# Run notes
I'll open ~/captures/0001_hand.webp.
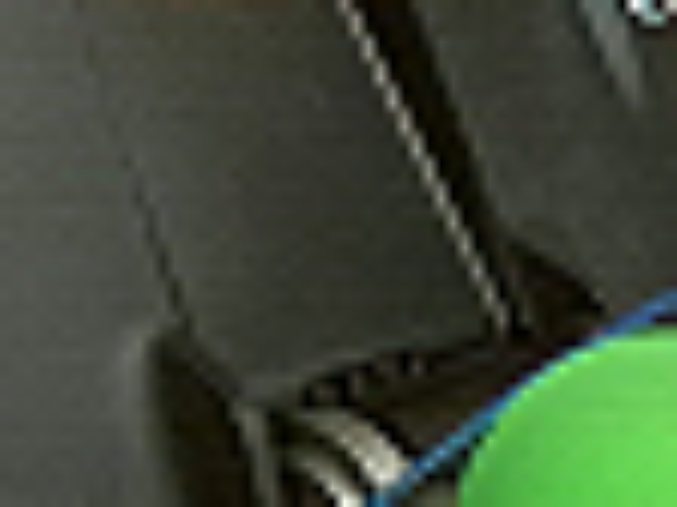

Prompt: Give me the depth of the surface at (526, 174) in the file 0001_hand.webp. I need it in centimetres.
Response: 60.1

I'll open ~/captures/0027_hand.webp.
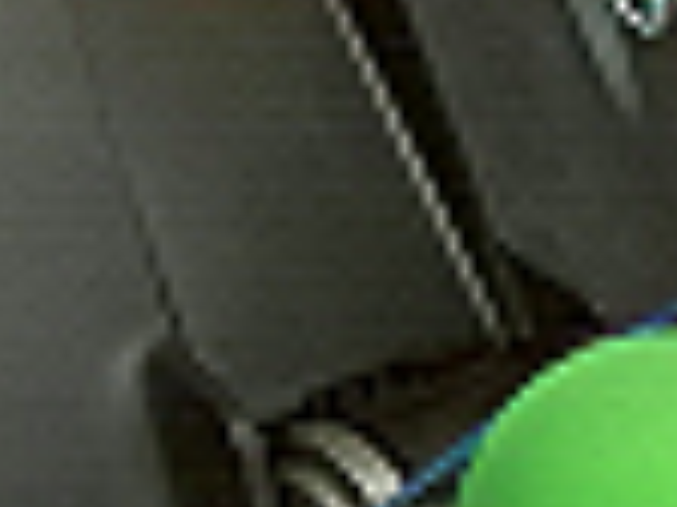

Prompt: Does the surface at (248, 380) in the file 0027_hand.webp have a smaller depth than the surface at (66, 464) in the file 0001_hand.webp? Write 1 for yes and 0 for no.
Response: 0

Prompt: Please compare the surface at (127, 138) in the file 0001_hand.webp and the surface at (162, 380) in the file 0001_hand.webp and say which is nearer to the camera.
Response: surface at (162, 380) in the file 0001_hand.webp

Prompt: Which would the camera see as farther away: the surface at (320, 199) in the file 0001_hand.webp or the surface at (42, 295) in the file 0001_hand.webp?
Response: surface at (320, 199) in the file 0001_hand.webp

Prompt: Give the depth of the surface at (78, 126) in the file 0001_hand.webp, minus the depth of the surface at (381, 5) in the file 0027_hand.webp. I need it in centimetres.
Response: -14.1

